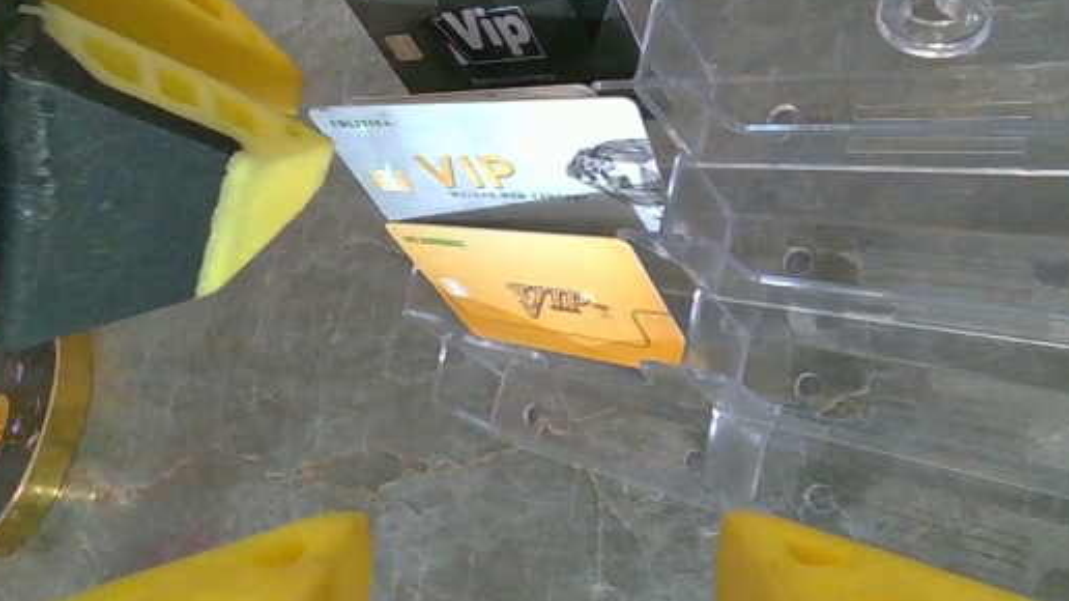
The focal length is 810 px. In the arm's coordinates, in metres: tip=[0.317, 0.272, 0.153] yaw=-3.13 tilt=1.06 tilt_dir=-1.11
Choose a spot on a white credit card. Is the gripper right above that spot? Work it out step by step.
White credit card: at (556, 164)
Spot straight below the gripper: (900, 592)
Gap right in the picture: about -0.035 m
Gap up in the picture: about 0.088 m
Picture right, in the arm's axes = (cos(yaw), sin(yaw)) = (cos(-3.13), sin(-3.13)) = (-1.000, -0.012)
Picture up, in the arm's axes = (-sin(yaw), cos(yaw)) = (0.012, -1.000)
Move = gap right * picture right + gap up * picture up = -0.035 * (-1.000, -0.012) + 0.088 * (0.012, -1.000) = (0.036, -0.088) m
New position = tip + move = (0.317, 0.272) + (0.036, -0.088) = (0.353, 0.184) m
Length of the move = sqrt(0.036^2 + (-0.088)^2) = 0.095 m
Lined up (within 0.02 m)? 0.095 >= 0.02, so no
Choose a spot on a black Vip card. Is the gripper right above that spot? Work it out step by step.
Black Vip card: at (504, 5)
Spot straight below the gripper: (900, 592)
Gap right in the picture: about -0.036 m
Gap up in the picture: about 0.123 m
Picture right, in the arm's axes = (cos(yaw), sin(yaw)) = (cos(-3.13), sin(-3.13)) = (-1.000, -0.012)
Picture up, in the arm's axes = (-sin(yaw), cos(yaw)) = (0.012, -1.000)
Move = gap right * picture right + gap up * picture up = -0.036 * (-1.000, -0.012) + 0.123 * (0.012, -1.000) = (0.037, -0.123) m
New position = tip + move = (0.317, 0.272) + (0.037, -0.123) = (0.354, 0.149) m
Length of the move = sqrt(0.037^2 + (-0.123)^2) = 0.128 m
Lined up (within 0.02 m)? 0.128 >= 0.02, so no
